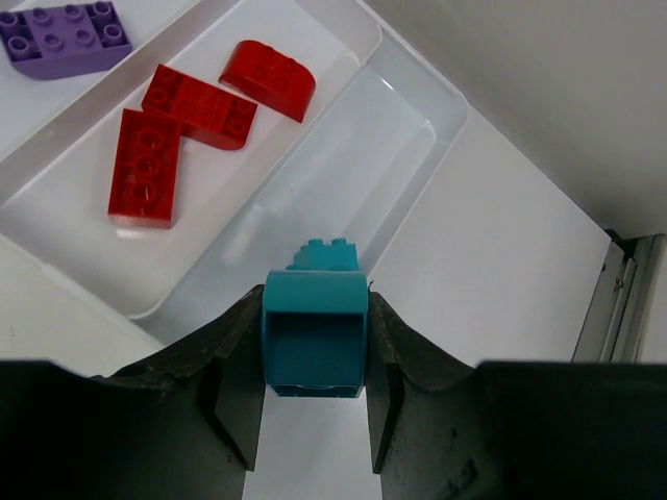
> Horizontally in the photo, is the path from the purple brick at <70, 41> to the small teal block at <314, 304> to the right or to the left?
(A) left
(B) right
B
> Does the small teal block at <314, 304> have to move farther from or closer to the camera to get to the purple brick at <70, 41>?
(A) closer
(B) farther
B
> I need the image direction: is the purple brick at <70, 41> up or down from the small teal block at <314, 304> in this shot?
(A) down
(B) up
B
